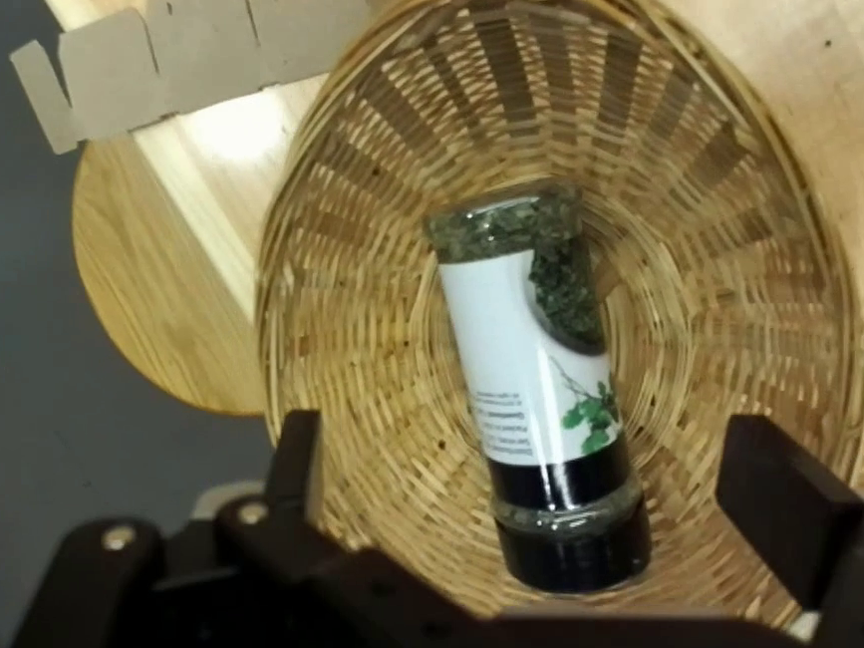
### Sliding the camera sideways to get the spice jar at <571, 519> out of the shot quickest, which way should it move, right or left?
left

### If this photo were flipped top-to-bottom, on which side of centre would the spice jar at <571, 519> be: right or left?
right

